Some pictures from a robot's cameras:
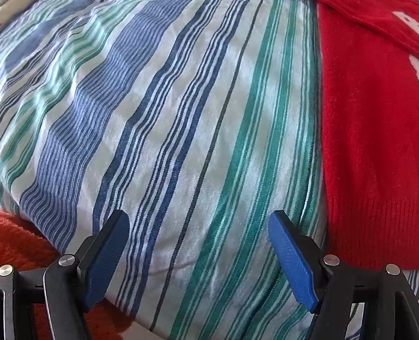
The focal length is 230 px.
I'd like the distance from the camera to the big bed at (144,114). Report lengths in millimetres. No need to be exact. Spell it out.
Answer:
one hundred forty-six millimetres
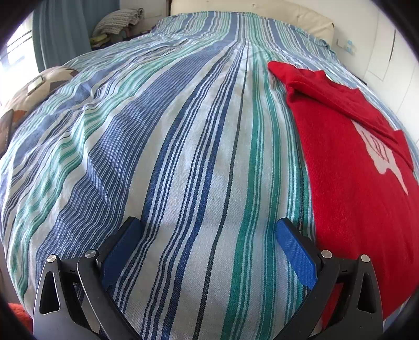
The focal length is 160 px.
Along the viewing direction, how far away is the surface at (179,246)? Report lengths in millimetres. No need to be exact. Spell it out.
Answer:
seventy-eight millimetres
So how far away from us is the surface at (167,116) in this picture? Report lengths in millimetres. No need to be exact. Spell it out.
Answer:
one hundred thirty-nine millimetres
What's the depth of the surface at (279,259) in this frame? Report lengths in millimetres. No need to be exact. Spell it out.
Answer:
seventy-six millimetres
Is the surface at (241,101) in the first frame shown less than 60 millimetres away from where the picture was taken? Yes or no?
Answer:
no
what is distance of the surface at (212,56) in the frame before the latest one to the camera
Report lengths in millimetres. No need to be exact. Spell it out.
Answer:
one hundred sixty-three millimetres
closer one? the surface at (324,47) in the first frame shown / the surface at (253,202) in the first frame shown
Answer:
the surface at (253,202) in the first frame shown
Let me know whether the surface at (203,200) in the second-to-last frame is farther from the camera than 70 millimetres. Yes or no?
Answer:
yes
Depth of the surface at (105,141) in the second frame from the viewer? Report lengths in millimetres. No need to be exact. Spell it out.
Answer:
one hundred twenty millimetres
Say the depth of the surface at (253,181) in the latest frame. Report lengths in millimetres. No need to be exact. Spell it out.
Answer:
one hundred two millimetres
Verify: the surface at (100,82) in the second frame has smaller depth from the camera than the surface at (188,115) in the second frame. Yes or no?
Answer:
no
